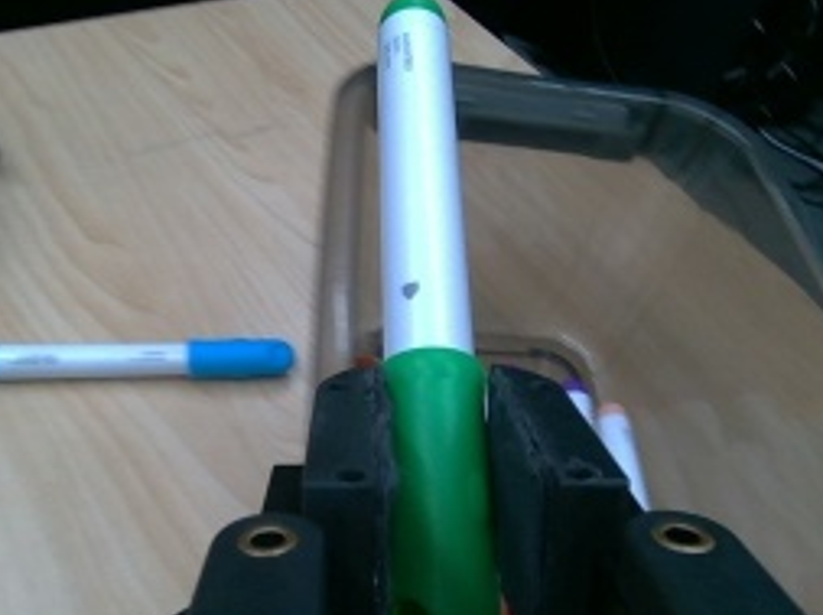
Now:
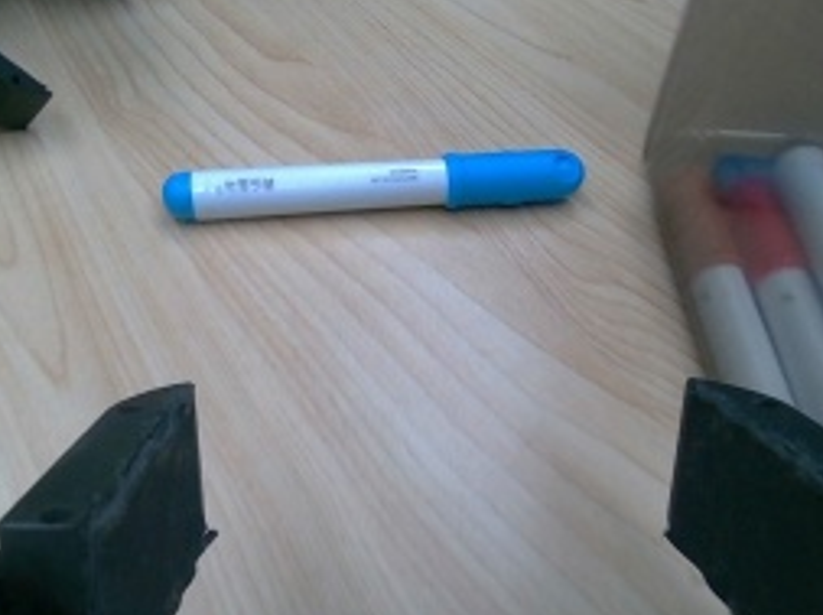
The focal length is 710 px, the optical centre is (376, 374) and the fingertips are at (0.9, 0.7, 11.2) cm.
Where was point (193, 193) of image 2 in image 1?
out of view
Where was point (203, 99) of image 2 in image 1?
[29, 273]
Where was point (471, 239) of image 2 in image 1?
[204, 403]
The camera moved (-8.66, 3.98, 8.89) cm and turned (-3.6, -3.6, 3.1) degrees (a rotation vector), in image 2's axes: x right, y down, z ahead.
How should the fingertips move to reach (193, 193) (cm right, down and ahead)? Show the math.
Same point in image 1: out of view, so can't triangulate
Depth by eye ≈ 21.6 cm
Right of the camera = (x - centre x) · depth / focal length = (193 - 376) · 21.6 / 710 = -5.6 cm
Down from the camera = (y - centre y) · depth / focal length = (193 - 374) · 21.6 / 710 = -5.5 cm
From the fingertips = (right, down, depth) - fingertips = (-5.6, -5.5, 21.6) - (0.9, 0.7, 11.2) = (-6.5, -6.2, 10.4) cm
Between the fingers? no
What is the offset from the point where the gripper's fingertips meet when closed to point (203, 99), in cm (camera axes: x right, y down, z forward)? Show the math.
Same point in image 1: (29, 273)
Lens distortion: small
With the camera's turn undone = (29, 273) rotated by (3.6, 3.6, -3.1) degrees = (74, 248)
Parallax in y = 248 - 99 = 149 px
Pixels from centre = 248 - 374 = -126 px
Depth = (focal length · move down - pixels from centre · move ahead) / parallax = (710 · 3.98 - (-126) · 8.89) / 149 = (2825.8 - (-1120.14)) / 149 = 3945.94 / 149 = 26.5 cm
Right of the camera = (x - centre x) · depth / focal length = (203 - 376) · 26.5 / 710 = -6.5 cm
Down from the camera = (y - centre y) · depth / focal length = (99 - 374) · 26.5 / 710 = -10.3 cm
From the fingertips = (right, down, depth) - fingertips = (-6.5, -10.3, 26.5) - (0.9, 0.7, 11.2) = (-7.4, -11.0, 15.3) cm
Between the fingers? no
